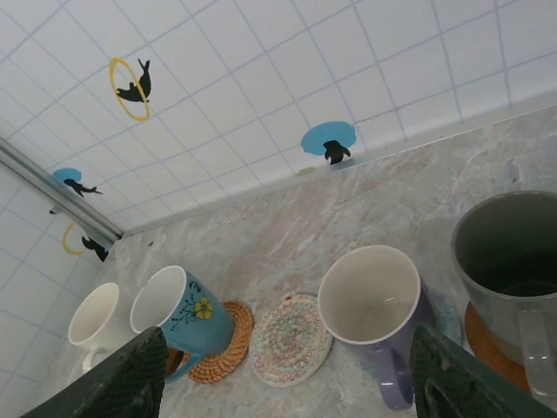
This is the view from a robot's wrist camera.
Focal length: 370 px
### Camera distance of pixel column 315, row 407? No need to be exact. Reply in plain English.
Maybe 0.35m.

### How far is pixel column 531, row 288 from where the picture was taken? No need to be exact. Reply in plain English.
Looks like 0.30m.

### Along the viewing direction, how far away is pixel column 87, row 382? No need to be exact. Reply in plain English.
Somewhere near 0.07m.

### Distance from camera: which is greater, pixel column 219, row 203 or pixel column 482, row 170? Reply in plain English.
The more distant is pixel column 219, row 203.

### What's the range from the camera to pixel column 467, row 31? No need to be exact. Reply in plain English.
0.43m, roughly.

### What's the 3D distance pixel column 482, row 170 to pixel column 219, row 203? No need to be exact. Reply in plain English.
My estimate is 0.47m.

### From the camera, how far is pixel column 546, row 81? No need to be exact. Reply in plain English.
0.46m, roughly.

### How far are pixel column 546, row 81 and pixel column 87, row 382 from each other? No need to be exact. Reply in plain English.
Close to 0.57m.

